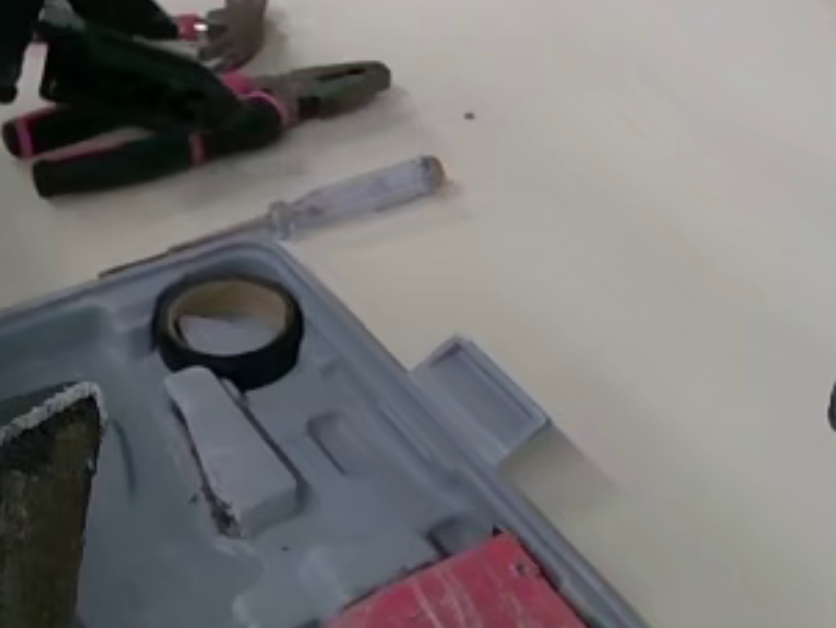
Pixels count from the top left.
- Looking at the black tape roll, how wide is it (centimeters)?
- 4.6 cm
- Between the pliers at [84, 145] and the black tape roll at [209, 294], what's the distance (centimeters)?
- 10.2 cm
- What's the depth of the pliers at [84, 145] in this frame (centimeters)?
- 40.5 cm
